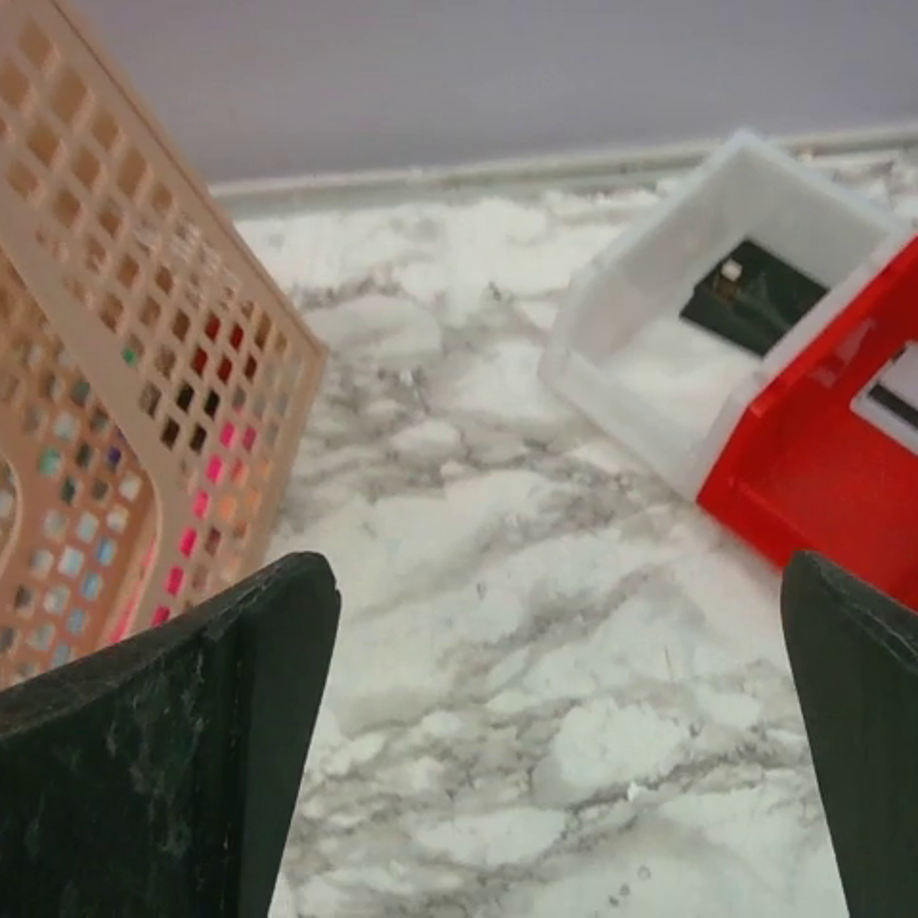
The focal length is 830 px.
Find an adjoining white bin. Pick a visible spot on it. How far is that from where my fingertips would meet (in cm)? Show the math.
Where the fingertips would meet: at (555, 569), depth ≈ 14.9 cm
Adjoining white bin: at (660, 381), depth ≈ 50.0 cm
Forward = object depth - fingertip depth = 50.0 - 14.9 = 35.1 cm
Right of the fingertips ≈ 5.1 cm
Down from the fingertips ≈ -6.8 cm
Total distance = sqrt(forward^2 + right^2 + down^2) = sqrt(35.1^2 + 5.1^2 + (-6.8)^2) = 36.1 cm
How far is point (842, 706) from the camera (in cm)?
11.4
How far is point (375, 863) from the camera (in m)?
0.41
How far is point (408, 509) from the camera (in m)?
0.49
